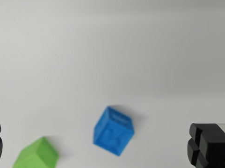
Please determine how far apart the green cube seen at (35, 158) and the blue cube seen at (113, 131) are. Answer: 14.5 centimeters
How wide should I open the fingers to get around the blue cube seen at (113, 131)? Answer: 6.8 centimeters
